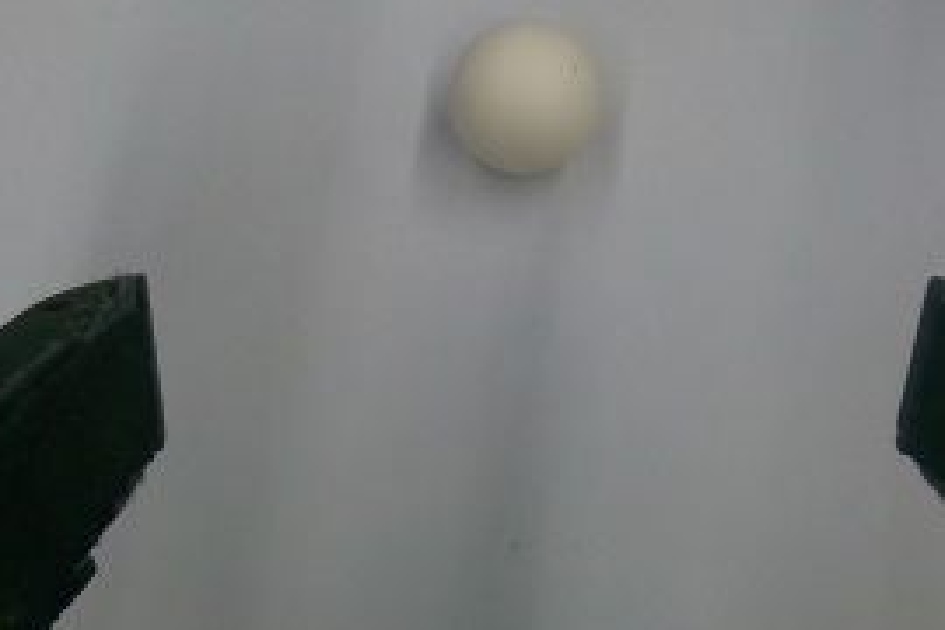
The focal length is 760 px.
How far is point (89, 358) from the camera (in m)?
0.074
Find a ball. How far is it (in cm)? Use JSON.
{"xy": [526, 96], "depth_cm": 18.8}
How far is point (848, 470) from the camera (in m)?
0.192
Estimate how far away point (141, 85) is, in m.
0.247
